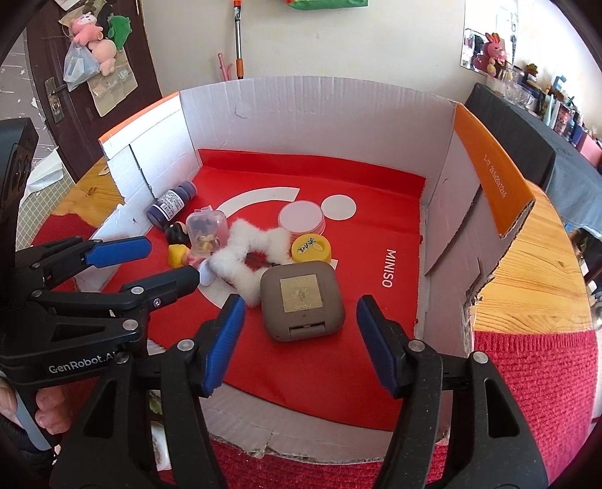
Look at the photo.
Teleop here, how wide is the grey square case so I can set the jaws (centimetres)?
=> 5 cm
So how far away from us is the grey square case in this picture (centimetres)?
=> 13 cm
